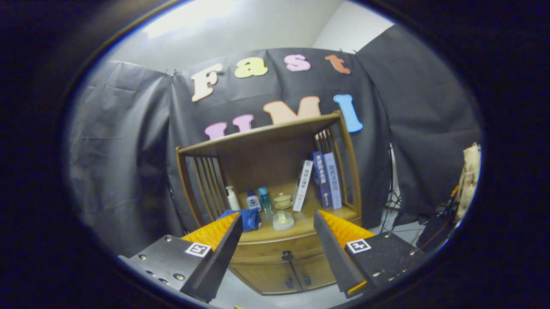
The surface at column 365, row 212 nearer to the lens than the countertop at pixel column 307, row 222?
no
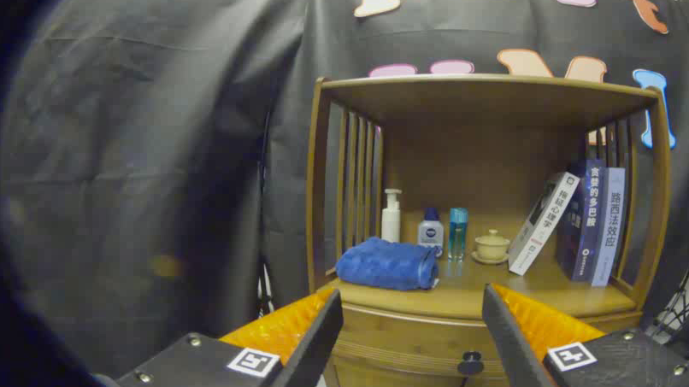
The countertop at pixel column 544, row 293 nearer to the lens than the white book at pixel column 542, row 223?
yes
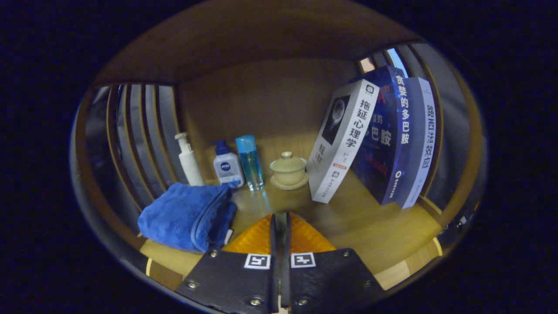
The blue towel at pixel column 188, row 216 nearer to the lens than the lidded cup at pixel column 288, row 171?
yes
